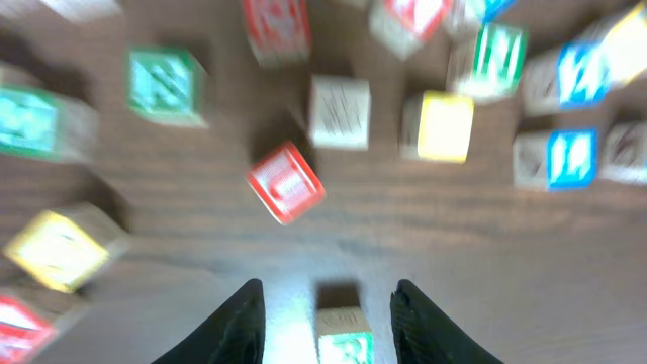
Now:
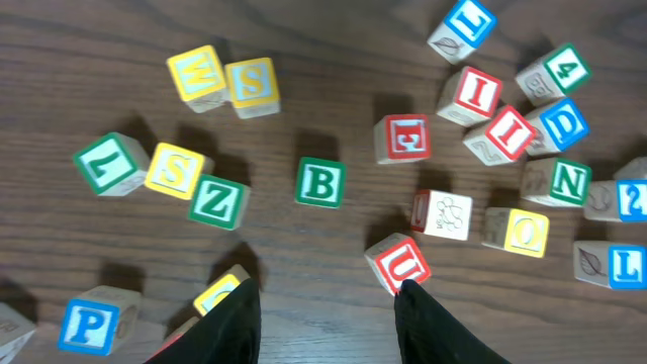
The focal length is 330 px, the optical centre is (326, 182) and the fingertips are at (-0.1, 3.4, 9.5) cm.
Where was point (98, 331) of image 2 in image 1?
out of view
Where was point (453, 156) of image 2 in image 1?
[358, 40]
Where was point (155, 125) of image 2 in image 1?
out of view
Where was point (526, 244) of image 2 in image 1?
[444, 141]
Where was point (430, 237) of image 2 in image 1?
[322, 146]
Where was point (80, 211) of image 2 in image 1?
out of view
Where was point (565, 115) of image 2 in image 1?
out of view
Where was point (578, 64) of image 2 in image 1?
out of view
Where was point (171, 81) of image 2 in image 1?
out of view
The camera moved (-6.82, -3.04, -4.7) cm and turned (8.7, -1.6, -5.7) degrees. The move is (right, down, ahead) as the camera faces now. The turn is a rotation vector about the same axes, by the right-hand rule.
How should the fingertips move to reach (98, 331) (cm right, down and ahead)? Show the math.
Same point in image 1: out of view, so can't triangulate
Depth ~ 19.5 cm
Right of the camera ~ -13.7 cm
Down from the camera ~ 8.9 cm
Offset = (right, down, depth) - fingertips = (-13.7, 8.9, 19.5) - (-0.1, 3.4, 9.5) = (-13.6, 5.5, 10.0) cm
Would closing now pinch that exact spot? no
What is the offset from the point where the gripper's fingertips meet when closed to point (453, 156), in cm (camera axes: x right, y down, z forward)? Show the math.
Same point in image 1: (358, 40)
Lens distortion: small
With the camera's turn undone = (358, 40) rotated by (-8.7, 1.6, 5.7) degrees = (376, 100)
Disparity in x = 376 - 453 = -77 px
Pixels from centre = 376 - 326 = 50 px
Depth = (focal length * move right - pixels from centre * move ahead) / disparity = (330 * (-6.82) - 50 * (-4.7)) / (-77) = (-2250.6 - (-235)) / (-77) = -2015.6 / (-77) = 26.2 cm
Right of the camera = (x - centre x) * depth / focal length = (453 - 326) * 26.2 / 330 = 10.1 cm
Down from the camera = (y - centre y) * depth / focal length = (156 - 182) * 26.2 / 330 = -2.1 cm
Offset = (right, down, depth) - fingertips = (10.1, -2.1, 26.2) - (-0.1, 3.4, 9.5) = (10.2, -5.5, 16.7) cm
Would closing now pinch that exact spot? no
